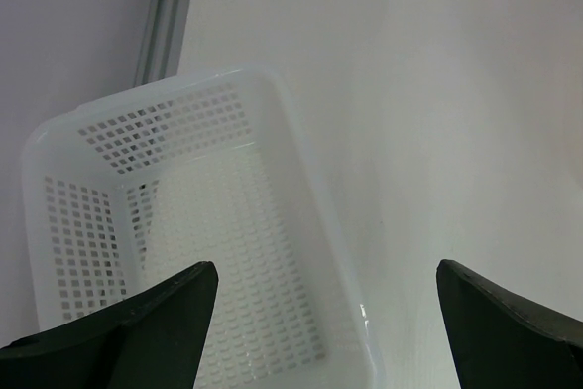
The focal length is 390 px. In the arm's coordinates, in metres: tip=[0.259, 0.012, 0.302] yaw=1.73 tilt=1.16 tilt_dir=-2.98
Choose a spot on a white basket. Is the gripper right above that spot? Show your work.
White basket: at (164, 176)
Spot straight below the gripper: (331, 310)
Offset right in the image: about -0.200 m
Offset up in the image: about 0.160 m
Image right, in the arm's axes = (cos(yaw), sin(yaw)) = (cos(1.73), sin(1.73)) = (-0.159, 0.987)
Image up, in the arm's axes = (-sin(yaw), cos(yaw)) = (-0.987, -0.159)
Move = offset right * image right + offset up * image up = -0.200 * (-0.159, 0.987) + 0.160 * (-0.987, -0.159) = (-0.126, -0.223) m
Goal = tip + move = (0.259, 0.012) + (-0.126, -0.223) = (0.133, -0.211) m
Length of the move = sqrt((-0.126)^2 + (-0.223)^2) = 0.256 m
Lined up (within 0.02 m)? 0.256 >= 0.02, so no
